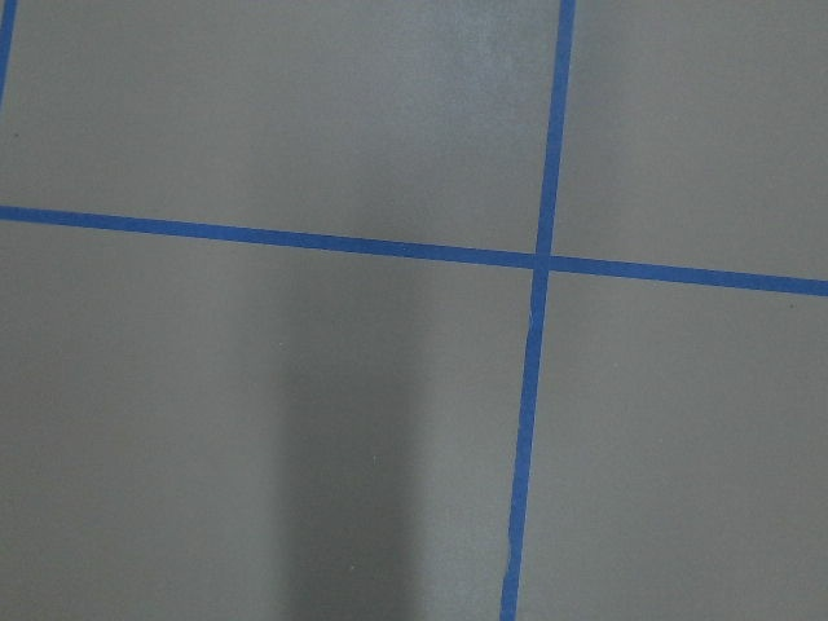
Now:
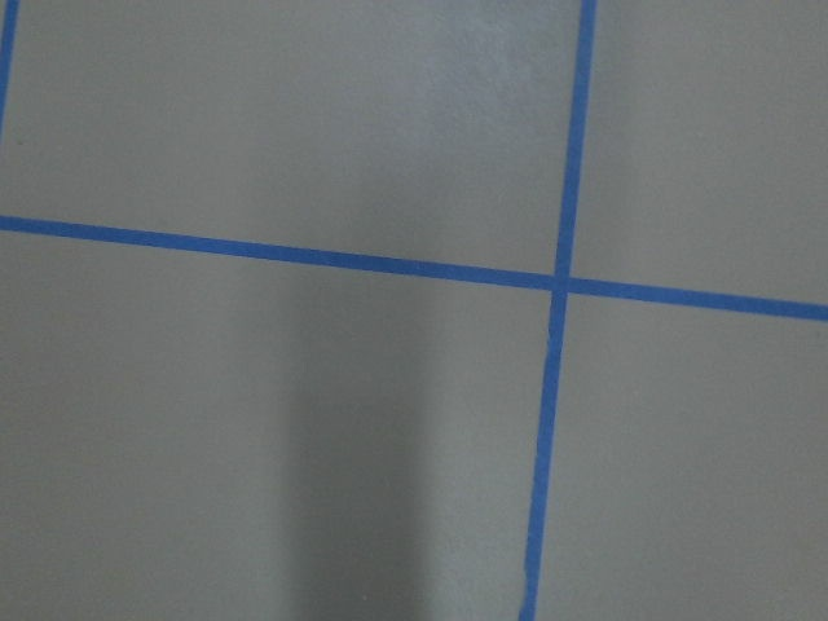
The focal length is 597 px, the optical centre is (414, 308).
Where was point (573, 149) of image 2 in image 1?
[553, 134]
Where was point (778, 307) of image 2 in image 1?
[748, 283]
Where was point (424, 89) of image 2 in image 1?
[410, 79]
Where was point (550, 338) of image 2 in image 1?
[532, 315]
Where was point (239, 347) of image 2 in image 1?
[234, 326]
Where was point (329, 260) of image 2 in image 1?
[320, 242]
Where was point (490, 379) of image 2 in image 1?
[475, 355]
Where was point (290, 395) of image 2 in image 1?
[283, 372]
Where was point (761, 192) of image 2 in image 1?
[731, 174]
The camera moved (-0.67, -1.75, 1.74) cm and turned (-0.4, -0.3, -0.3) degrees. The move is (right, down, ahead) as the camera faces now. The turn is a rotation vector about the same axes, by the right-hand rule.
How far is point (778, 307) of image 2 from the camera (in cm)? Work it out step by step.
In image 1: (748, 283)
Lens distortion: small
Without the rotation = (748, 283) rotated by (0.4, 0.3, 0.3) degrees = (752, 281)
Shift in x = 752 − 778 = -26 px
Pixels from centre = 752 − 414 = 338 px
Depth = (focal length × move right − pixels from centre × move ahead) ÷ shift = (597 × (-0.67) − 338 × 1.74) ÷ (-26) = (-399.99 − 588.12) ÷ (-26) = -988.11 ÷ (-26) = 38.0 cm
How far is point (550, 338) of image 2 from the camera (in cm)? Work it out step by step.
In image 1: (532, 315)
Lens distortion: small
Without the rotation = (532, 315) rotated by (0.4, 0.3, 0.3) degrees = (535, 311)
Shift in y = 311 − 338 = -27 px
Pixels from centre = 311 − 308 = 3 px
Depth = (focal length × move down − pixels from centre × move ahead) ÷ shift = (597 × (-1.75) − 3 × 1.74) ÷ (-27) = (-1044.75 − 5.22) ÷ (-27) = -1049.97 ÷ (-27) = 38.9 cm
